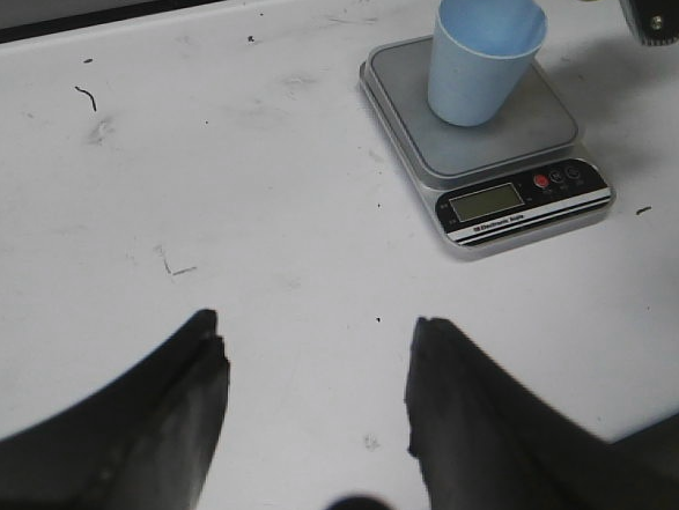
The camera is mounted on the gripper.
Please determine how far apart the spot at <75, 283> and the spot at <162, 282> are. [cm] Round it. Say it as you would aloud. six centimetres
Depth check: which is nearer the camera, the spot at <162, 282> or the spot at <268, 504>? the spot at <268, 504>
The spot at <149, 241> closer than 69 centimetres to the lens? yes
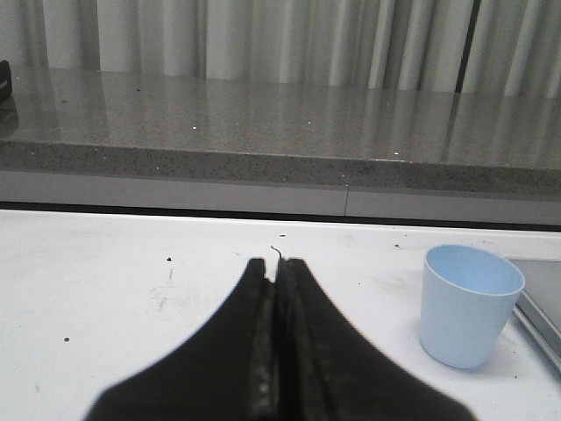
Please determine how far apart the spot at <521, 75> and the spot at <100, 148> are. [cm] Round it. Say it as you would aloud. one hundred centimetres
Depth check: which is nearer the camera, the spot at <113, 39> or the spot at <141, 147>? the spot at <141, 147>
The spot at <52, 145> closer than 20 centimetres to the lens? no
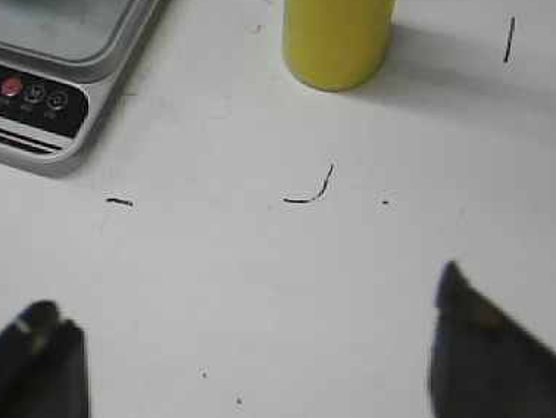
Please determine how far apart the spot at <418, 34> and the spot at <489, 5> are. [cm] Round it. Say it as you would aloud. five centimetres
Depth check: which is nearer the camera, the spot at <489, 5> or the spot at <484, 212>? the spot at <484, 212>
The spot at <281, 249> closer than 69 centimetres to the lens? yes
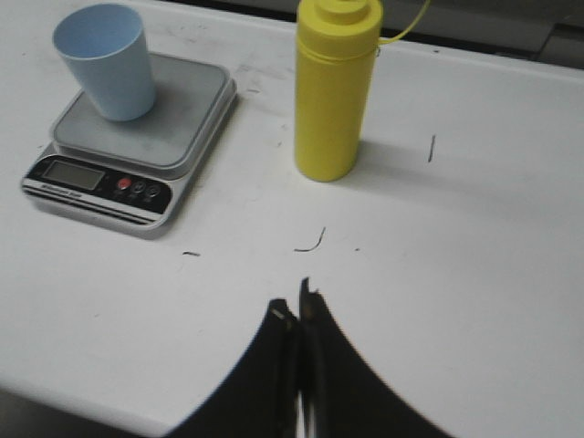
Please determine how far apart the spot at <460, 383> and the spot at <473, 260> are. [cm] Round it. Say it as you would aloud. eleven centimetres
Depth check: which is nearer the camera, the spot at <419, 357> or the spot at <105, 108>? the spot at <419, 357>
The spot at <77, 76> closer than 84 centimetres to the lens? yes
